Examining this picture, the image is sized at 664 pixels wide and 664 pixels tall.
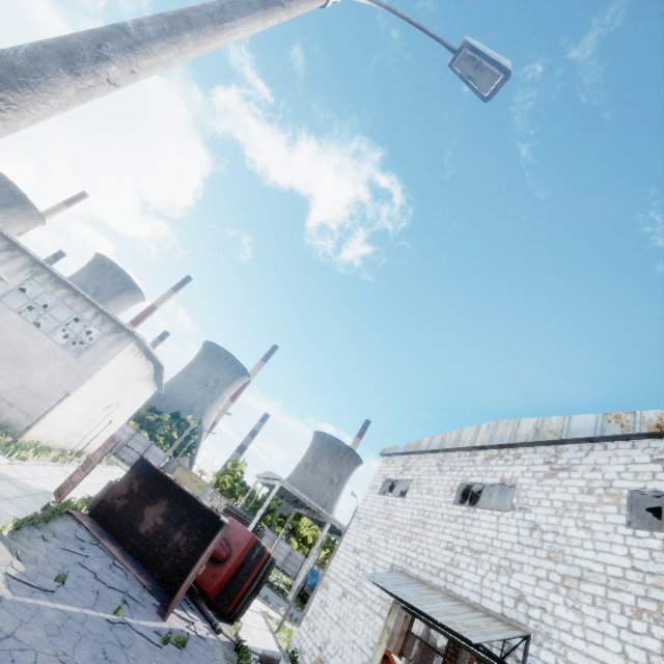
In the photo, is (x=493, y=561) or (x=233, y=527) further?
(x=233, y=527)

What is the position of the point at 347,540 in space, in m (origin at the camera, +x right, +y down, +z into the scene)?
(0.85, 11.79, 18.81)

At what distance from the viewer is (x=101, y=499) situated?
15867mm

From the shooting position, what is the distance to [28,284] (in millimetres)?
32406

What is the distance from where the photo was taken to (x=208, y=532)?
13930mm

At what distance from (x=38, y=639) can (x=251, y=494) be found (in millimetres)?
58262

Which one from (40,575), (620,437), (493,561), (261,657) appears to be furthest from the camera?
(261,657)

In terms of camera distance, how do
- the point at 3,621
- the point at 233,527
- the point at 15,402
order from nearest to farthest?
the point at 3,621
the point at 233,527
the point at 15,402

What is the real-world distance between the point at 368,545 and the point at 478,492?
6.58 metres

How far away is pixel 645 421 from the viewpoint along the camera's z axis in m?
9.42

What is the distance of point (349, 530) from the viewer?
760 inches

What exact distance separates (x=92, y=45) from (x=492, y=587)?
14192 mm

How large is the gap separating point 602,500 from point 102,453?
18.6m

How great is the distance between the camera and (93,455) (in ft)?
49.3

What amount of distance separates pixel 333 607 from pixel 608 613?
12.3 metres

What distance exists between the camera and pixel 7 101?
1998mm

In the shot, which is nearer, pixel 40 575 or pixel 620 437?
pixel 40 575

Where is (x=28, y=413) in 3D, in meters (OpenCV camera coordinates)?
(-16.45, 4.42, 18.00)

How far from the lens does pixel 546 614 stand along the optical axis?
855 cm

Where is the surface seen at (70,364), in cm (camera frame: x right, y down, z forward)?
(-1537, 192, 1948)

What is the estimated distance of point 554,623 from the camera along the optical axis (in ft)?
27.2

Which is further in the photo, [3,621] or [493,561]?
[493,561]

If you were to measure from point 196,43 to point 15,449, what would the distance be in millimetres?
20197
